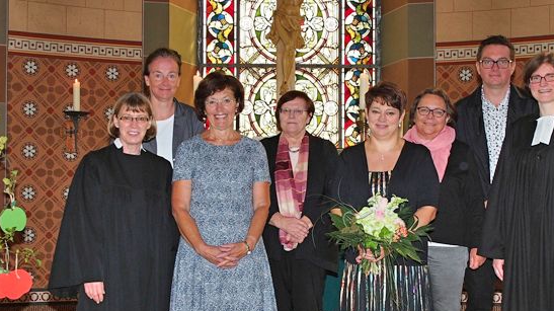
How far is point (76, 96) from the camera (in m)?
7.262
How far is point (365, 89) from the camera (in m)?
6.139
